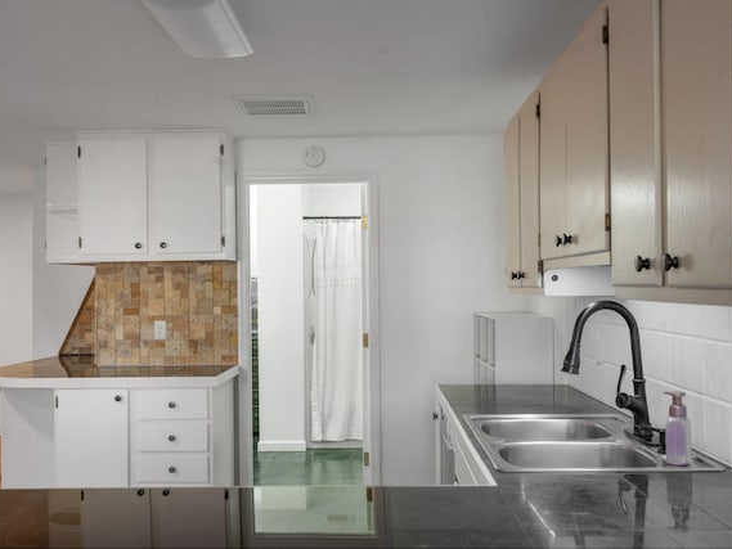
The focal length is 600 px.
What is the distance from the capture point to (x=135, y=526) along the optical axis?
4.00 feet

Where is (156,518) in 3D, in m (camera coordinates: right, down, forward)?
(-0.44, 0.51, 1.26)

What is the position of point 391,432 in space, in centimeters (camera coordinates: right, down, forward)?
(16, 97, 370)

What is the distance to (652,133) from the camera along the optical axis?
1297 mm

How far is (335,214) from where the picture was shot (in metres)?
5.04

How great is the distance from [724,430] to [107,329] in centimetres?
343

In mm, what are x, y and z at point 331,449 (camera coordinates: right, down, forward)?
(-288, 1448, 4993)

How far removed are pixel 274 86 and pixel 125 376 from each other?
5.92 ft

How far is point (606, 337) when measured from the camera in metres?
2.46

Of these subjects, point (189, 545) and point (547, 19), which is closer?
point (189, 545)

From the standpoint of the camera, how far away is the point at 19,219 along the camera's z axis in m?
5.99

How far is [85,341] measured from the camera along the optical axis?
13.9 feet

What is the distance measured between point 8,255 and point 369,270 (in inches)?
168

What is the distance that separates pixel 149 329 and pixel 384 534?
9.89 feet

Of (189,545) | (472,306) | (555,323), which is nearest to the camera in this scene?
(189,545)

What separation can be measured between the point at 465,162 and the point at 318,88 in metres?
1.25

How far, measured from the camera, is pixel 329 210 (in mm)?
5043

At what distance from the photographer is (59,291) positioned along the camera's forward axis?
4.20m

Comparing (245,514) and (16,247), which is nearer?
(245,514)

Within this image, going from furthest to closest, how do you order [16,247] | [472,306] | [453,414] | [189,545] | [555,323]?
1. [16,247]
2. [472,306]
3. [555,323]
4. [453,414]
5. [189,545]

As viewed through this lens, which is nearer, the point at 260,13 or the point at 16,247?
the point at 260,13

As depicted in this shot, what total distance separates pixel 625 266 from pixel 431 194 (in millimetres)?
2331

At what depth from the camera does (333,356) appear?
4966 mm
